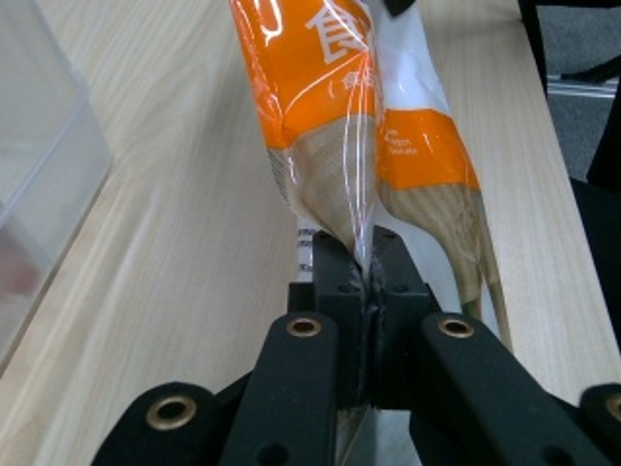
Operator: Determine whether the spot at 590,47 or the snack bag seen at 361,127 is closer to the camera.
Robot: The snack bag seen at 361,127
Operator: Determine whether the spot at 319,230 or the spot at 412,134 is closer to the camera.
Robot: The spot at 319,230
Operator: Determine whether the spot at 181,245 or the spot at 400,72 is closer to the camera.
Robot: The spot at 400,72
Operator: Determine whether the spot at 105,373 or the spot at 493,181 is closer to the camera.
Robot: The spot at 105,373
